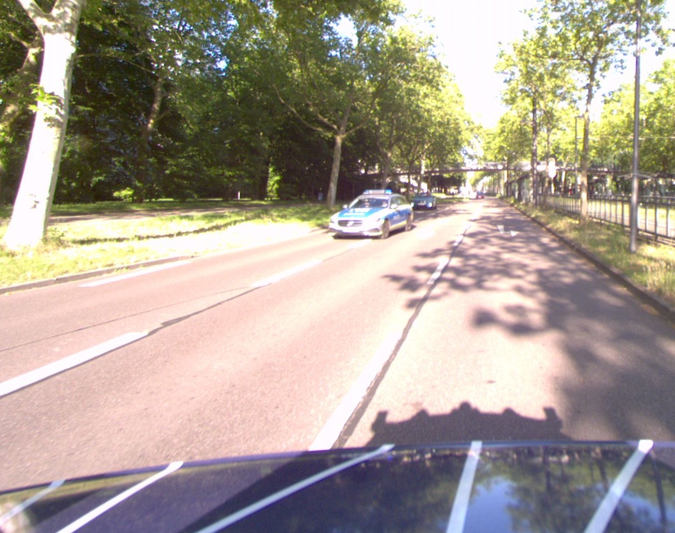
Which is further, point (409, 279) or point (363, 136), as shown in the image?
point (363, 136)

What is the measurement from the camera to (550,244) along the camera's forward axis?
13.4 meters

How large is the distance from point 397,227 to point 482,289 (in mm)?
9718

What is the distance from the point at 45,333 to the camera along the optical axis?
7.74 metres

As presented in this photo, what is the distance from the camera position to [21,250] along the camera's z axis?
12.2m

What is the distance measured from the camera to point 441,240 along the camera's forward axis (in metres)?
16.2

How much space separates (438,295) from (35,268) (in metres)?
7.95

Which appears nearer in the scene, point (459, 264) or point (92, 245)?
point (459, 264)

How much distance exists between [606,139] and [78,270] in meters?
61.3

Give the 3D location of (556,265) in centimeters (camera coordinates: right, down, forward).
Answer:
(465, 6, 996)

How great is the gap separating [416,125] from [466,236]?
2324cm

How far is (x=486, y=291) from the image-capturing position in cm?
813

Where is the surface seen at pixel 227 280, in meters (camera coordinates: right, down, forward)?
(-1.94, 0.22, 10.88)

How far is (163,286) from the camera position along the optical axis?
10.7 meters

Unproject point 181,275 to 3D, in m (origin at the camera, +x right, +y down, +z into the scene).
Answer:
(-2.99, 0.11, 11.93)

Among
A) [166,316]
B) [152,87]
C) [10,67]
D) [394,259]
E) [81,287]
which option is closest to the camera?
[166,316]

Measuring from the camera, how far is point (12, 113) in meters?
23.8

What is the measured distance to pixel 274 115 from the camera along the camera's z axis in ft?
143

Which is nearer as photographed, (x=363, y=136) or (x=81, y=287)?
(x=81, y=287)

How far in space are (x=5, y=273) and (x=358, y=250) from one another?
292 inches

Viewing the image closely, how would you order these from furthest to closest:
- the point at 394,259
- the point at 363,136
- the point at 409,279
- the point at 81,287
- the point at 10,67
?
the point at 363,136 > the point at 10,67 > the point at 394,259 > the point at 81,287 > the point at 409,279

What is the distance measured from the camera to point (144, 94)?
34.7m

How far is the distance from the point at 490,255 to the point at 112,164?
76.6 feet
